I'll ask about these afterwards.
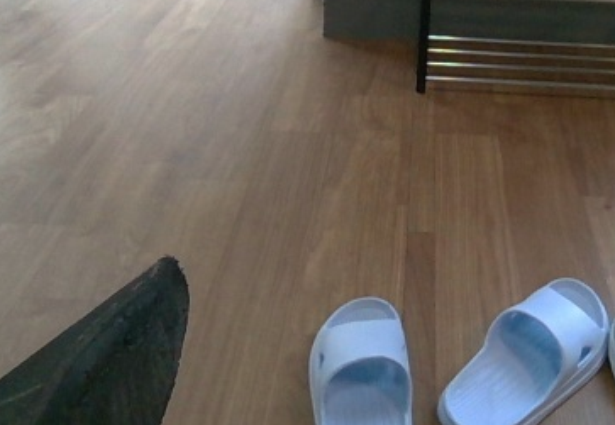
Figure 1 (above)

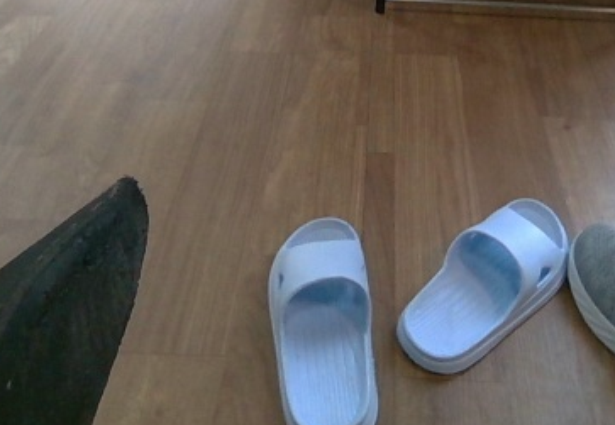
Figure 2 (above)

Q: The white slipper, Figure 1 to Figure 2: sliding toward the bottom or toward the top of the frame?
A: toward the top
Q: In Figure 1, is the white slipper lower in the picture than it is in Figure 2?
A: yes
